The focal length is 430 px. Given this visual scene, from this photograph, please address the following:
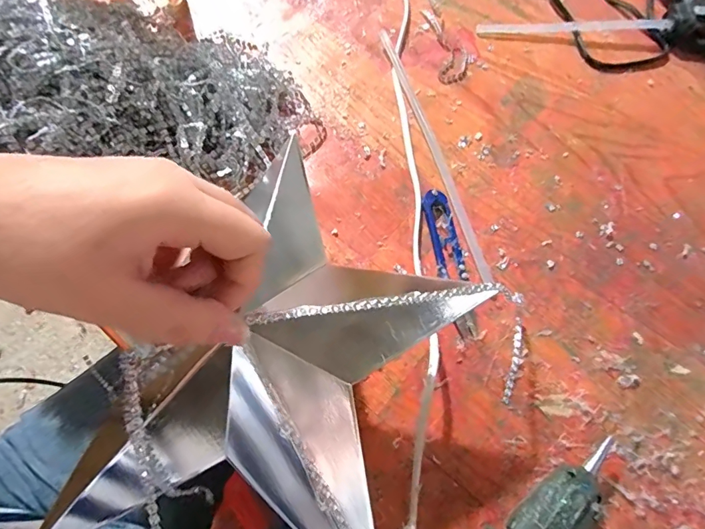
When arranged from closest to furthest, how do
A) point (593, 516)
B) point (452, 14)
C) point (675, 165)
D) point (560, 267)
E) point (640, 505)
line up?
point (593, 516) < point (640, 505) < point (560, 267) < point (675, 165) < point (452, 14)

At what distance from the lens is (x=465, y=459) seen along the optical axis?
27.6cm

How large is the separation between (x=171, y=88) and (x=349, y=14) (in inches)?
8.37

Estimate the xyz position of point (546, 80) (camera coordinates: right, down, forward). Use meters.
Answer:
(0.181, -0.173, 0.399)

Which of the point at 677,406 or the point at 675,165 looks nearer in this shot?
the point at 677,406

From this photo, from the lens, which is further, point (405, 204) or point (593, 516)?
point (405, 204)

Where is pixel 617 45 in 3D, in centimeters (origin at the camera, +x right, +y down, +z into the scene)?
(25.4, -21.0, 40.9)

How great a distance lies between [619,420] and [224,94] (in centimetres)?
36.8

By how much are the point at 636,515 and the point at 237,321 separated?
0.882 ft

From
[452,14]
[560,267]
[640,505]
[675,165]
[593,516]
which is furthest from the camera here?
[452,14]

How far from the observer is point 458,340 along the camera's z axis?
0.990 feet

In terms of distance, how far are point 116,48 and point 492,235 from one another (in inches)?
12.25

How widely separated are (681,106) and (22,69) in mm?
537

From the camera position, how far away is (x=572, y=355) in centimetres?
30.0

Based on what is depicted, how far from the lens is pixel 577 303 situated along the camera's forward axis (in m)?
0.315

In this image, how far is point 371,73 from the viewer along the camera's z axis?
401 mm

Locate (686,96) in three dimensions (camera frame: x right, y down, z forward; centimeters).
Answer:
(30.7, -15.4, 39.2)

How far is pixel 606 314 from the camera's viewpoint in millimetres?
312

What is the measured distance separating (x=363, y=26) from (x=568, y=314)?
1.087 ft

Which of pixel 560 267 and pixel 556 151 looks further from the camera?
pixel 556 151

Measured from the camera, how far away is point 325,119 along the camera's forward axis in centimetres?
37.7

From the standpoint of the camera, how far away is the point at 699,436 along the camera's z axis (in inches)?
11.03

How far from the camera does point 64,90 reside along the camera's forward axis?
305 mm
